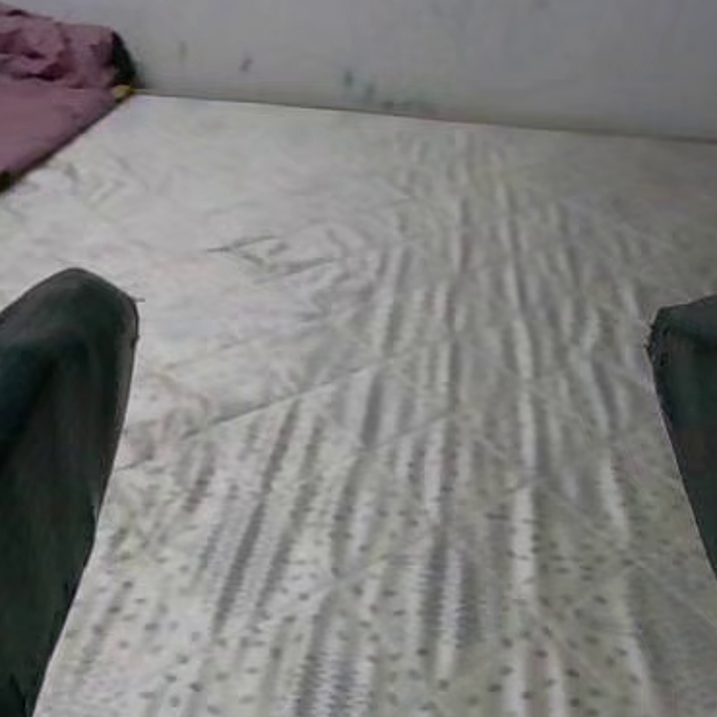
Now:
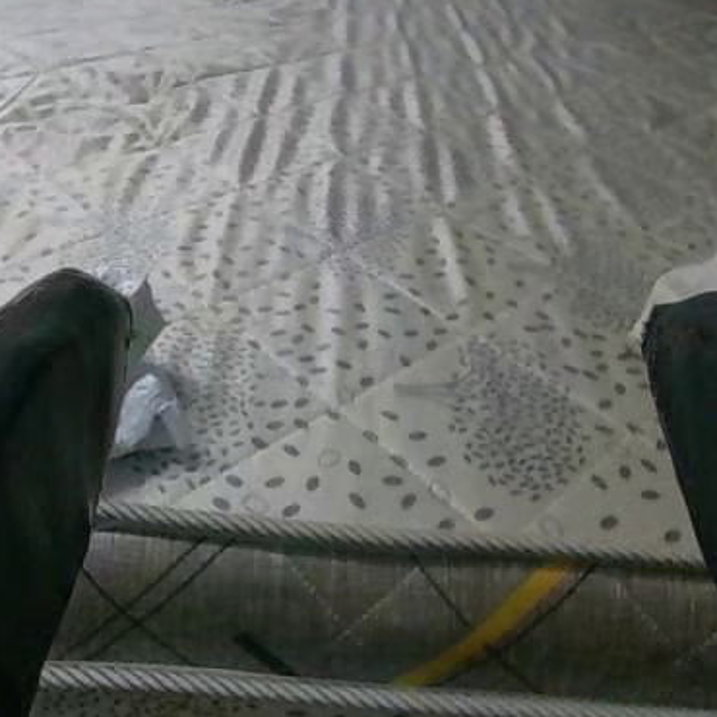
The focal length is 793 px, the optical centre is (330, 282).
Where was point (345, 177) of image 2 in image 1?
[331, 625]
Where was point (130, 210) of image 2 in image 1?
[83, 689]
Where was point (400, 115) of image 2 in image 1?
[416, 494]
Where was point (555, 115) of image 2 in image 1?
[599, 486]
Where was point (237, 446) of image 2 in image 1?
out of view
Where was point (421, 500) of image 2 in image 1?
out of view
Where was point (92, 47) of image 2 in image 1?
hidden
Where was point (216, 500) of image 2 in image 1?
out of view
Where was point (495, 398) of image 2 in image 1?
out of view
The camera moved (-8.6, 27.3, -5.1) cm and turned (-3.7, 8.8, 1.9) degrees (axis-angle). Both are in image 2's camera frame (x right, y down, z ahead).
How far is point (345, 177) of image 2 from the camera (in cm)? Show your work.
Same point in image 1: (331, 625)
Lens distortion: small
Corrected for the turn = (331, 625) rotated by (3.7, -8.8, -1.9) degrees = (220, 571)
Parallax in y = 571 - 177 = 394 px
Pixels from centre = 571 - 282 = 289 px
Depth = (focal length · move down - pixels from centre · move ahead) / parallax = (793 · 27.3 - 289 · (-5.1)) / 394 = (21648.9 - (-1473.9)) / 394 = 23122.8 / 394 = 58.7 cm
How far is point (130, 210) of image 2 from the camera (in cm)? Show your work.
Same point in image 1: (83, 689)
Lens distortion: small
Corrected for the turn = (83, 689) rotated by (3.7, -8.8, -1.9) degrees = (-34, 658)
Parallax in y = 658 - 210 = 448 px
Pixels from centre = 658 - 282 = 376 px
Depth = (focal length · move down - pixels from centre · move ahead) / parallax = (793 · 27.3 - 376 · (-5.1)) / 448 = (21648.9 - (-1917.6)) / 448 = 23566.5 / 448 = 52.6 cm
